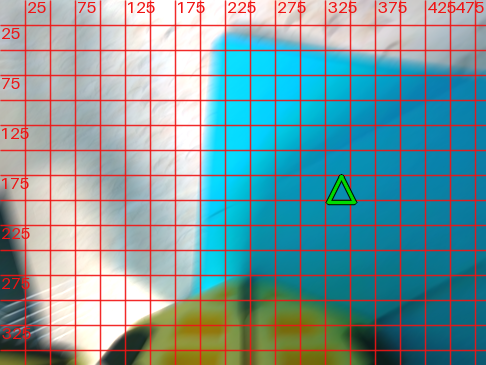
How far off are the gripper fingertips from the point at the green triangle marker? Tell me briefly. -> Approximately 0.05 meters.
